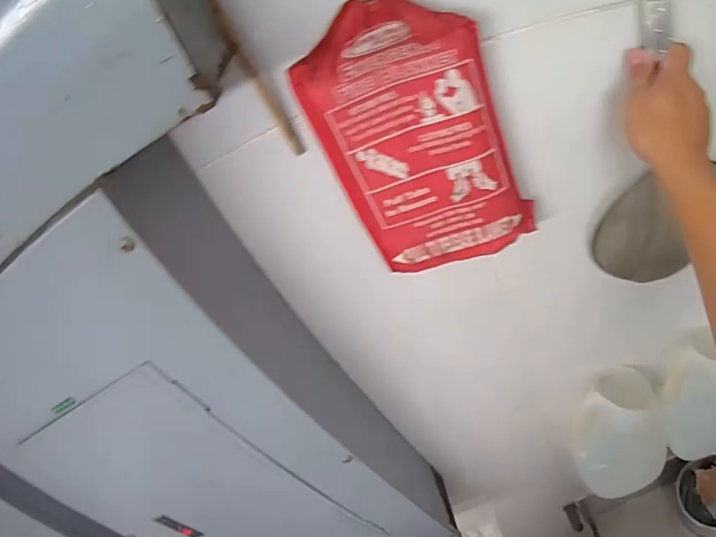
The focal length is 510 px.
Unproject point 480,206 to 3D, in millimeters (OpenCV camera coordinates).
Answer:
(113, -58, 466)

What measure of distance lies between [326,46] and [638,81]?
0.895 ft

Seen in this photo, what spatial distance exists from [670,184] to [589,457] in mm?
582

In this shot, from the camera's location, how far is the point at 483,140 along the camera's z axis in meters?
0.43

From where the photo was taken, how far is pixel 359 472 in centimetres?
57.7

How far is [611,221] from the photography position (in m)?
0.52

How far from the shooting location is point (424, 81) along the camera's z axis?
1.293 ft

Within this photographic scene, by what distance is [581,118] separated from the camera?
452 millimetres

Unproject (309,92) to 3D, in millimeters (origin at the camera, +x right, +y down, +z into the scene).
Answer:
(-47, -143, 404)

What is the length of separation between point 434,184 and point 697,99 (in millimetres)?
253

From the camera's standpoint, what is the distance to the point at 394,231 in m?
0.49

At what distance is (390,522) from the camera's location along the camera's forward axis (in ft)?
2.17

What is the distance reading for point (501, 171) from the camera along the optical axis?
45.0cm

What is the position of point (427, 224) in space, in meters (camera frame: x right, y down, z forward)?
(0.066, -0.042, 0.485)

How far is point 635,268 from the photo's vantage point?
1.795 ft
